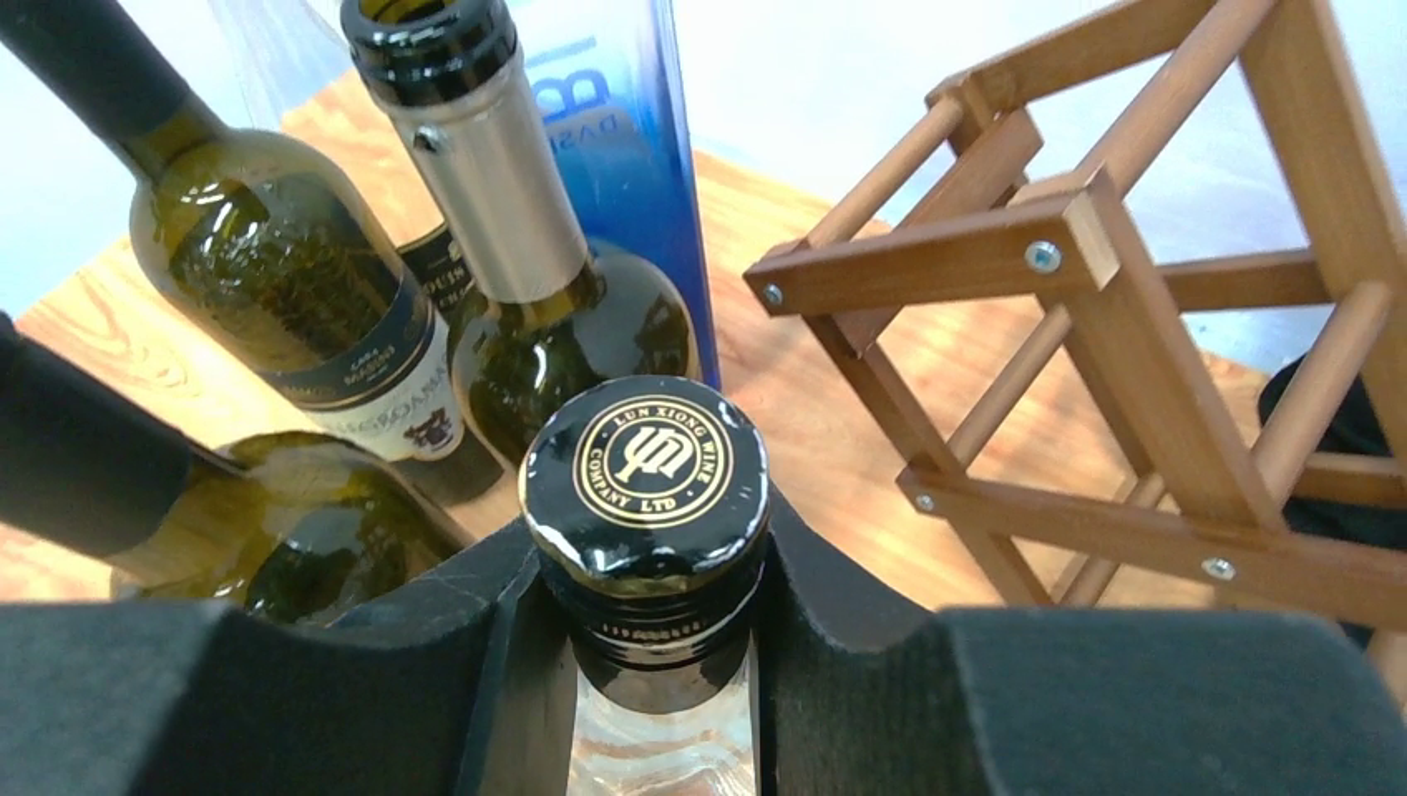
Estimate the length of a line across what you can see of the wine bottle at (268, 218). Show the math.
Physical span: about 7.2 cm
Endpoints: (188, 317), (321, 155)
Span in the image = sqrt((321 - 188)^2 + (317 - 155)^2) = 210 px
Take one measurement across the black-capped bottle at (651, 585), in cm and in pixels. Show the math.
Physical span: about 2.8 cm
Endpoints: (547, 587), (758, 584)
Span in the image = sqrt((758 - 547)^2 + (587 - 584)^2) = 211 px
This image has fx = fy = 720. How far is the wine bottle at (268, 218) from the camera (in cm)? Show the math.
Depth = focal length * physical span / span in the image = 720 * 7.2 / 210 = 24.7 cm
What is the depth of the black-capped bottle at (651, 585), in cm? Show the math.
Depth = focal length * physical span / span in the image = 720 * 2.8 / 211 = 9.6 cm
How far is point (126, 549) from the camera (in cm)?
13.7
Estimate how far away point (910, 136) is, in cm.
26.8
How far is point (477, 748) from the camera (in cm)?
6.8
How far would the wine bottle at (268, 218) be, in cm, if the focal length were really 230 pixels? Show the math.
Depth = focal length * physical span / span in the image = 230 * 7.2 / 210 = 7.9 cm
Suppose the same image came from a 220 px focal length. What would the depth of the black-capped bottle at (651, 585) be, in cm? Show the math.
Depth = focal length * physical span / span in the image = 220 * 2.8 / 211 = 2.9 cm
